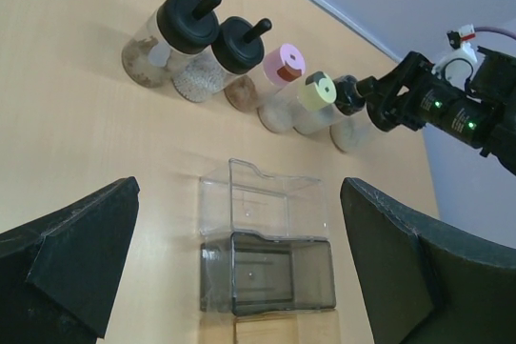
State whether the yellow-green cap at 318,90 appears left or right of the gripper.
Right

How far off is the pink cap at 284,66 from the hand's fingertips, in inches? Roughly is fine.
13in

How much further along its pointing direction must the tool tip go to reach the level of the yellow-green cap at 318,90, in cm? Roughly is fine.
28cm

